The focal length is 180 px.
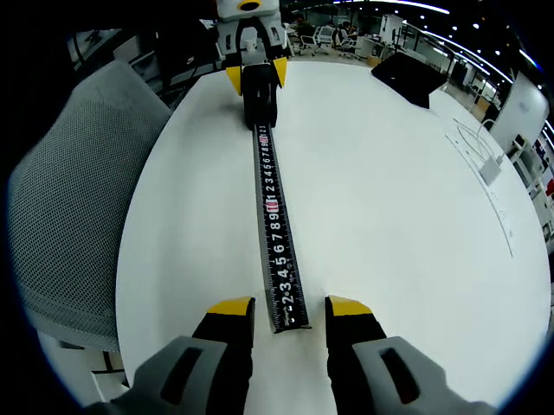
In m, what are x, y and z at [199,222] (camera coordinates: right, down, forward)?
(-0.082, 0.010, 0.166)

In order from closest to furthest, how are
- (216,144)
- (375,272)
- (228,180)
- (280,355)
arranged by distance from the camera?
(280,355)
(375,272)
(228,180)
(216,144)

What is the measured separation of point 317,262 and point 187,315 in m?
0.120

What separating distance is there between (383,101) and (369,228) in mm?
329

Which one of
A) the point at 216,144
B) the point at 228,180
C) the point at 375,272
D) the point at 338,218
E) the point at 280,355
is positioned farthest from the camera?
the point at 216,144

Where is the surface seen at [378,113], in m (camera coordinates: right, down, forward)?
(0.175, -0.183, 0.274)

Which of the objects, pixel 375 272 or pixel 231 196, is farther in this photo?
pixel 231 196

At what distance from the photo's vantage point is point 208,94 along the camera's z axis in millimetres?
333

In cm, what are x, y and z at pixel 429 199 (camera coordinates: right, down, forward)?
(18.1, -1.6, 17.6)

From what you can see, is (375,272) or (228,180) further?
(228,180)

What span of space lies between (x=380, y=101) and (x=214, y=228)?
0.402m

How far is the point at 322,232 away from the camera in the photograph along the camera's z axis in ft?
0.522

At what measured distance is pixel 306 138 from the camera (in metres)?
0.225

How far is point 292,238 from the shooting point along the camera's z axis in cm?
15.4

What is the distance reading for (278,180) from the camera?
0.184 meters

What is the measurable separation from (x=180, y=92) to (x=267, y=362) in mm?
1696

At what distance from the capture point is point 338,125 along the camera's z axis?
243mm

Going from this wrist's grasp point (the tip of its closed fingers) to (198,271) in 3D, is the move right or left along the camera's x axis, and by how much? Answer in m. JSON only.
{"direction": "left", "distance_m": 0.078}

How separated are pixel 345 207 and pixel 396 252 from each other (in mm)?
67

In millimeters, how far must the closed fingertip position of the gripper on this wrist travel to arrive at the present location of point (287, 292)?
3

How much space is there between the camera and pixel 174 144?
0.235 meters

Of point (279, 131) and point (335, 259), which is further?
point (279, 131)

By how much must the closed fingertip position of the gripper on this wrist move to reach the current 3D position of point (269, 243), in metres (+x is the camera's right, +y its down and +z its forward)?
(-0.016, -0.036, 0.022)

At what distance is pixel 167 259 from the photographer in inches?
5.73

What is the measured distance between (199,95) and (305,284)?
0.446 m

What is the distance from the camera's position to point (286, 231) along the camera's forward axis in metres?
0.154

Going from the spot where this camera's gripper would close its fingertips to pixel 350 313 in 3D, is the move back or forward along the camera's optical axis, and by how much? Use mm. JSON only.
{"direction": "back", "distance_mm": 43}
